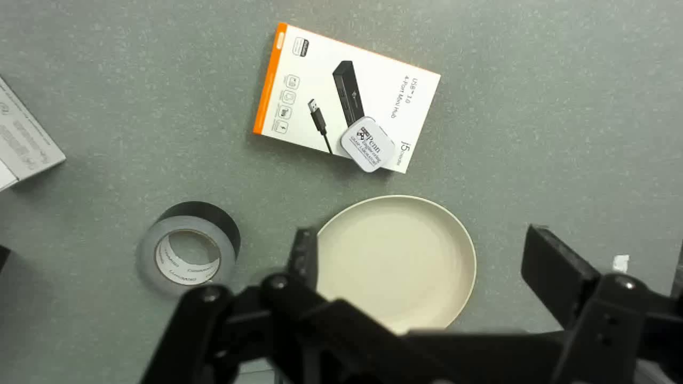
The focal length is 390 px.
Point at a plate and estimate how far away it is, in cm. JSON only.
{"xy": [395, 261], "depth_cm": 58.6}
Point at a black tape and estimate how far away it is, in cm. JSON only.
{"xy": [214, 218], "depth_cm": 48.8}
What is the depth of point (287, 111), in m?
0.45
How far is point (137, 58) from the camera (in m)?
0.45
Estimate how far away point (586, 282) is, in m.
0.12
